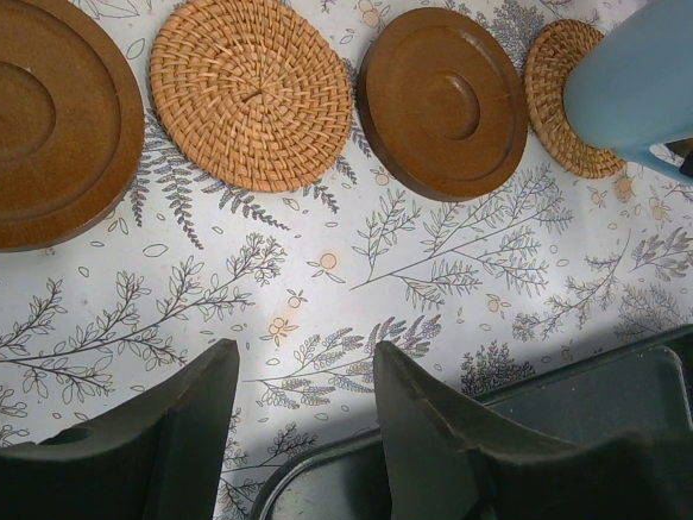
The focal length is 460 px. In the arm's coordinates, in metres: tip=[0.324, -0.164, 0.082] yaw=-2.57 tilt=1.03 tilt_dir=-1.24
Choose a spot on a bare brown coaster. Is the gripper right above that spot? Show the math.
Bare brown coaster: pixel (250, 88)
Spot straight below the gripper: (248, 347)
Gap right in the picture: about -0.004 m
Gap up in the picture: about 0.123 m
Picture right, in the arm's axes = (cos(yaw), sin(yaw)) = (cos(-2.57), sin(-2.57)) = (-0.841, -0.541)
Picture up, in the arm's axes = (-sin(yaw), cos(yaw)) = (0.541, -0.841)
Move = gap right * picture right + gap up * picture up = -0.004 * (-0.841, -0.541) + 0.123 * (0.541, -0.841) = (0.070, -0.101) m
Target = tip + move = (0.324, -0.164) + (0.070, -0.101) = (0.394, -0.265) m
Distance to move = sqrt(0.070^2 + (-0.101)^2) = 0.123 m
Lined up (within 0.02 m)? 0.123 >= 0.02, so no
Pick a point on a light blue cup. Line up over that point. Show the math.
Light blue cup: pixel (628, 94)
Spot straight below the gripper: (248, 347)
Gap right in the picture: about 0.195 m
Gap up in the picture: about 0.139 m
Picture right, in the arm's axes = (cos(yaw), sin(yaw)) = (cos(-2.57), sin(-2.57)) = (-0.841, -0.541)
Picture up, in the arm's axes = (-sin(yaw), cos(yaw)) = (0.541, -0.841)
Move = gap right * picture right + gap up * picture up = 0.195 * (-0.841, -0.541) + 0.139 * (0.541, -0.841) = (-0.089, -0.222) m
Target = tip + move = (0.324, -0.164) + (-0.089, -0.222) = (0.235, -0.386) m
Distance to move = sqrt((-0.089)^2 + (-0.222)^2) = 0.239 m
Lined up before moving (within 0.02 m)? 0.239 >= 0.02, so no
